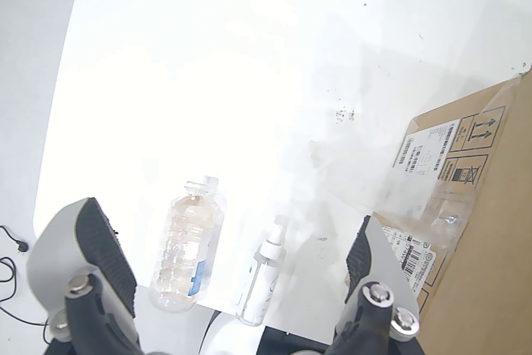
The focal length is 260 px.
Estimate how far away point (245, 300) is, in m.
0.342
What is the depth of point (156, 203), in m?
0.373
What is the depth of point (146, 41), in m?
0.345
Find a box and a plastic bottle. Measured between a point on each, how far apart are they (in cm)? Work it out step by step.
Box: pixel (480, 248), depth ≈ 14.3 cm
Plastic bottle: pixel (265, 265), depth ≈ 33.1 cm
Difference in the image plane ≈ 11.9 cm
Depth difference = 33.1 − 14.3 = 18.8 cm
Distance = √(difference in the image plane² + depth difference²) = √(11.9² + 18.8²) = 22.2 cm
